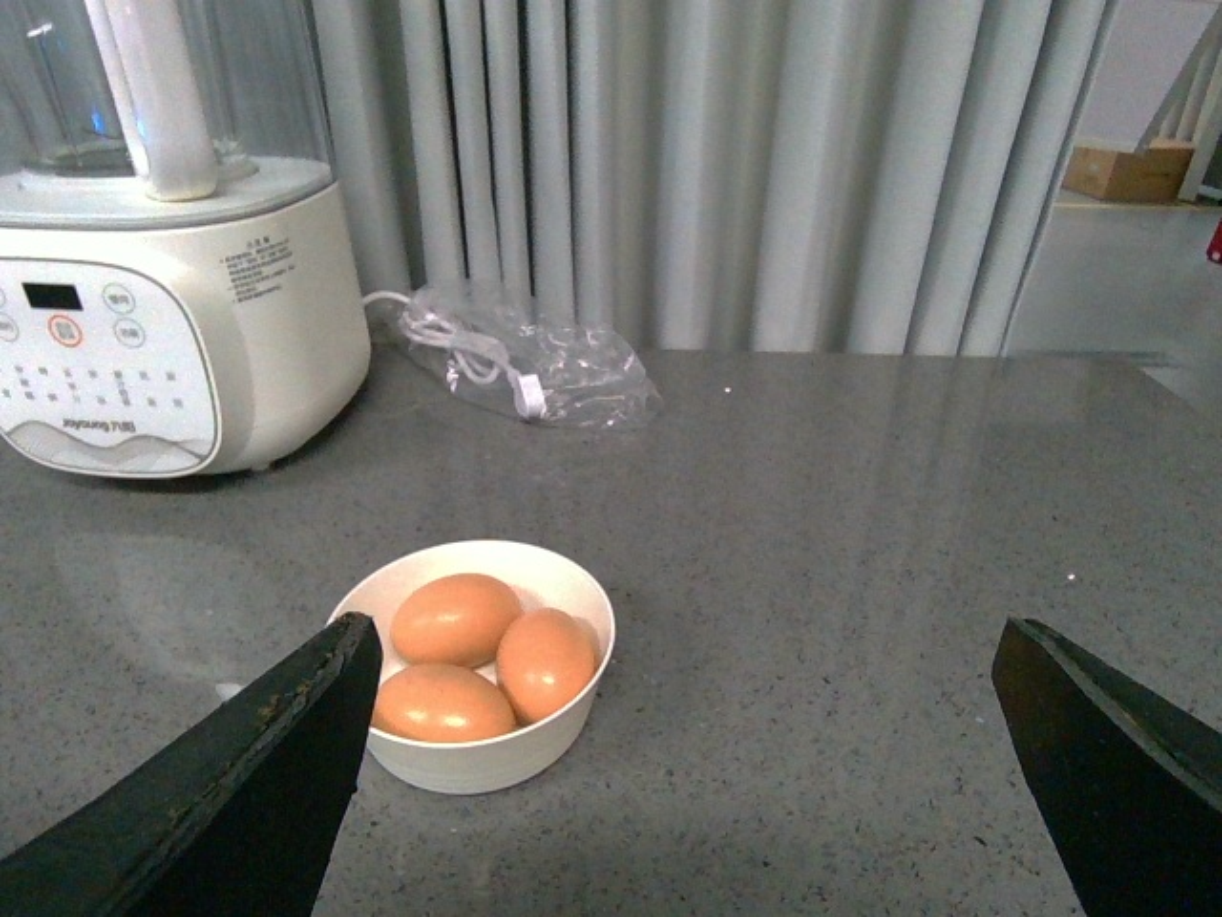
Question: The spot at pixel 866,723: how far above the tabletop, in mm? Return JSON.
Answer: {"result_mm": 0}

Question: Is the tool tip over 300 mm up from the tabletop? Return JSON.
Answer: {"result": false}

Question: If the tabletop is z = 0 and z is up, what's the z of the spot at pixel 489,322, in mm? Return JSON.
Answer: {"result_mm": 38}

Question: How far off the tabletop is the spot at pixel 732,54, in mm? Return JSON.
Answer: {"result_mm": 242}

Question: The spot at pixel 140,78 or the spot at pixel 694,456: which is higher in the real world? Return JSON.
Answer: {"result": "spot at pixel 140,78"}

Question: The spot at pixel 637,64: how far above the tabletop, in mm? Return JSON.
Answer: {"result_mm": 235}

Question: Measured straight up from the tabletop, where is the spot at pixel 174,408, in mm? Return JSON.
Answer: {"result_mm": 70}

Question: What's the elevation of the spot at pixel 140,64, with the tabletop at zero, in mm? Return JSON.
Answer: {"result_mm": 243}

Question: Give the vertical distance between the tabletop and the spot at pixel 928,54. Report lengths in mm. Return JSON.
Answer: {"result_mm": 244}

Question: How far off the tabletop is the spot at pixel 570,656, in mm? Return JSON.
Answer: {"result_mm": 40}

